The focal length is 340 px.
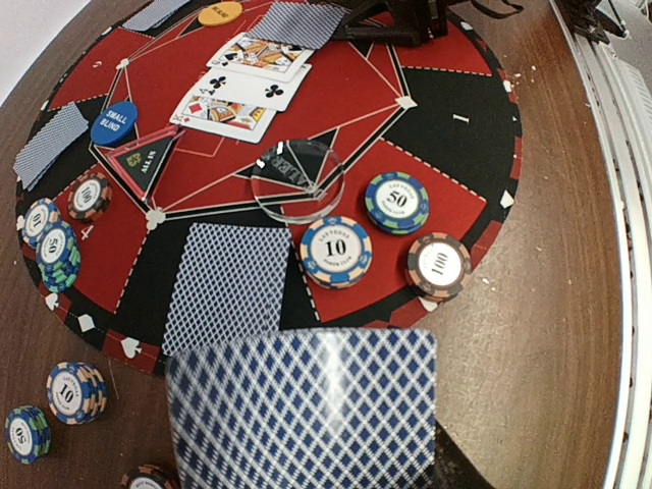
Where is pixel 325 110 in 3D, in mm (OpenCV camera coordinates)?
(-7, -109, 243)

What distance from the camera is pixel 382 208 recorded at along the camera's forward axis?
0.670 feet

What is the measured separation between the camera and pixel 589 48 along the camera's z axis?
0.304 meters

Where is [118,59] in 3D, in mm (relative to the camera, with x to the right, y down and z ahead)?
(-232, -209, 277)

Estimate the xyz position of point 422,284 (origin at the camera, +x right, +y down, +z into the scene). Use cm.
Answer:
(4.9, 1.7, 18.9)

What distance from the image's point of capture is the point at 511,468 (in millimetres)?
163

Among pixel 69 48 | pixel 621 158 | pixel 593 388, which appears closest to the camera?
pixel 593 388

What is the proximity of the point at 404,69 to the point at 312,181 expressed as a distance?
142mm

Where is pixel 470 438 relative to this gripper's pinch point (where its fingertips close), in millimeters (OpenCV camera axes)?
(78, 55, 78)

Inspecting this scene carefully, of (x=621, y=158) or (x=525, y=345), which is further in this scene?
(x=621, y=158)

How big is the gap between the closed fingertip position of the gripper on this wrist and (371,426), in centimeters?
4.1

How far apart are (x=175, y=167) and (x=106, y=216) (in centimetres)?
6.4

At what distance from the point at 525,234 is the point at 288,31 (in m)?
0.270

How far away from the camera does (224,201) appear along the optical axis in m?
0.217

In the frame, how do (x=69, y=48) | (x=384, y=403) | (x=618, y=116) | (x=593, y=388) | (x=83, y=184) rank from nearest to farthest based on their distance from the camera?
(x=384, y=403) → (x=593, y=388) → (x=83, y=184) → (x=618, y=116) → (x=69, y=48)

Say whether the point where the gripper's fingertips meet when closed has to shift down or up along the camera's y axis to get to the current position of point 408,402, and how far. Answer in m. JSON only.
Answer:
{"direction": "up", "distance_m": 0.023}

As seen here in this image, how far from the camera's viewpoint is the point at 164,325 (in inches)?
7.45

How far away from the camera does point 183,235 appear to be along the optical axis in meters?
0.209

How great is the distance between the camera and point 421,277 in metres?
0.190

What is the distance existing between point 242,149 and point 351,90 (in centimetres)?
9.9

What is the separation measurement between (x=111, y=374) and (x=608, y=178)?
41.6 centimetres

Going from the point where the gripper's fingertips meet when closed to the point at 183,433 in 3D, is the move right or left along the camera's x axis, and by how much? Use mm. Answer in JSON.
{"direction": "left", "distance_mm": 31}

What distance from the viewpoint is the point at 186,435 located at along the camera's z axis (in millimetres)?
57

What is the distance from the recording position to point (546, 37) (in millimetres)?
302

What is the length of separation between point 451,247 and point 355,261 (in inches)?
2.34

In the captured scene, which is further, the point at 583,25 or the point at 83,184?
the point at 583,25

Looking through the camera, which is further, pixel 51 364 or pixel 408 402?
pixel 51 364
